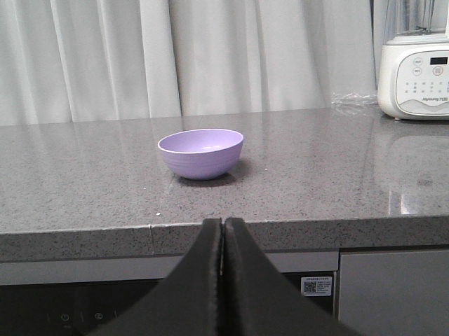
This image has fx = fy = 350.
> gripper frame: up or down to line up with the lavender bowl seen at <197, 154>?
down
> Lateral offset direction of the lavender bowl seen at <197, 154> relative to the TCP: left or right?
left
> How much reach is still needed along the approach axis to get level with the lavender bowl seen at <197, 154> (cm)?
roughly 34.2 centimeters
